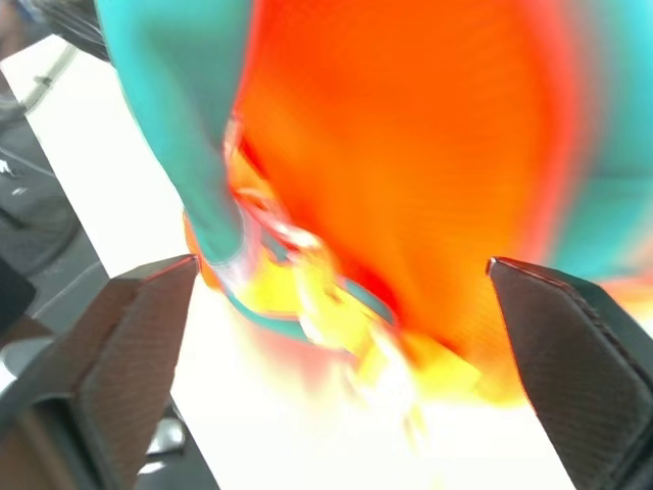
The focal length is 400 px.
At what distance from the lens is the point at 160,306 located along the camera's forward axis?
8.0 centimetres

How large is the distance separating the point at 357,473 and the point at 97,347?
191mm

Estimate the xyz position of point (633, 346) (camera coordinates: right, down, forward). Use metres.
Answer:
(0.048, 0.016, 0.061)

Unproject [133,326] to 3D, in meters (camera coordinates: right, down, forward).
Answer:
(-0.032, 0.014, 0.068)

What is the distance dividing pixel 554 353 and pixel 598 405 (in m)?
0.013

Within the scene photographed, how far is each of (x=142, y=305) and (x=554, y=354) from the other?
7.7 centimetres

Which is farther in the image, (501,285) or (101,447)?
(501,285)

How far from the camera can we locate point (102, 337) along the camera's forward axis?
0.061m

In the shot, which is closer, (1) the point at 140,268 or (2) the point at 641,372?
(2) the point at 641,372

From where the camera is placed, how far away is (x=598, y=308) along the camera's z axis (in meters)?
0.068

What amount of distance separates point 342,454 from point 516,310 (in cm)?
16.5

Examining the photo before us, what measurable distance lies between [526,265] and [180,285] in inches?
3.14

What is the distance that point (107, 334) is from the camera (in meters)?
0.062

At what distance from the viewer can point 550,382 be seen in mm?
76

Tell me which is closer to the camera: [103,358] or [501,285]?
[103,358]

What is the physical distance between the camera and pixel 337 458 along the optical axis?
0.218 metres

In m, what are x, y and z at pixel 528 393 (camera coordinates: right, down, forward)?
(0.044, 0.032, 0.085)

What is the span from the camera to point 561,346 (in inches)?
2.88

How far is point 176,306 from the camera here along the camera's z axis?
8.9 centimetres

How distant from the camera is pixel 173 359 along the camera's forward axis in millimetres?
86
